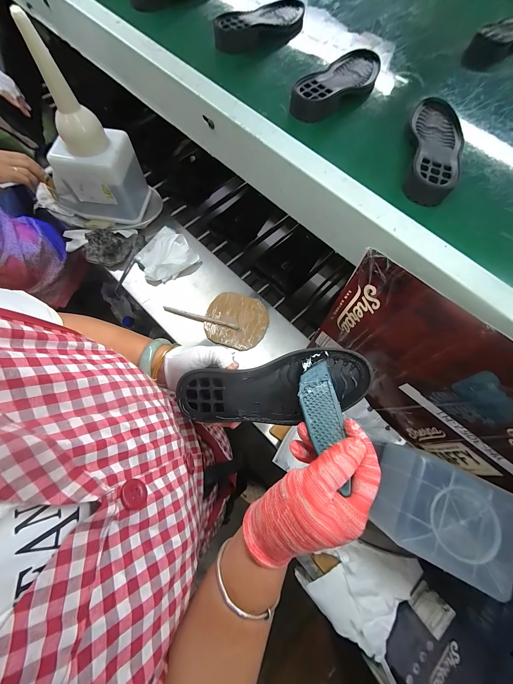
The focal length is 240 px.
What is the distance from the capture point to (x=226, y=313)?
2.034 feet

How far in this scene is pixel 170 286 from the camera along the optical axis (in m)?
0.66

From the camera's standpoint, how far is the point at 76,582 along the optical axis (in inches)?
6.37

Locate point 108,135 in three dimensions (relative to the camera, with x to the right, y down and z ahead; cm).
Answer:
(-35.0, -48.6, 57.4)

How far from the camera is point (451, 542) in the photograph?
32.0 cm

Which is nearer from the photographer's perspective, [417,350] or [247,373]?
[247,373]

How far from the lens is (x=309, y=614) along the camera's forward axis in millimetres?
833

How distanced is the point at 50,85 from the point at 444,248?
0.74m

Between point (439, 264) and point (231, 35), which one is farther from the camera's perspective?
point (231, 35)

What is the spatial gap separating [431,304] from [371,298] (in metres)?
0.07

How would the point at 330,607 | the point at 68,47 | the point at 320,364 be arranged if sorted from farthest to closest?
the point at 68,47 > the point at 330,607 > the point at 320,364

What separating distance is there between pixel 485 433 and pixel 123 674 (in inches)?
18.55

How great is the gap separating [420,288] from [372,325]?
92 mm

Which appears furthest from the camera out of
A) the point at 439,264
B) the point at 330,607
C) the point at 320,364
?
the point at 330,607

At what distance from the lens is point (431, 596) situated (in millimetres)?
395

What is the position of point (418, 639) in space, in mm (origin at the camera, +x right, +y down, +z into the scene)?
(242, 444, 363)

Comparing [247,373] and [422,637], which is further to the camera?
[422,637]

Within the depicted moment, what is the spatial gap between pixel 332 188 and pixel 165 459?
0.38 m

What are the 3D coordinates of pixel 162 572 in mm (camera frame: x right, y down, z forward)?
(-76, 185, 195)

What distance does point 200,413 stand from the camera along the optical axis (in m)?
0.28

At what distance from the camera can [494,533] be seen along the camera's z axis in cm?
32.2

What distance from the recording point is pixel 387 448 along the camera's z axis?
44.5 centimetres

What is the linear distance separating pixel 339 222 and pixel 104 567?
43.6 centimetres
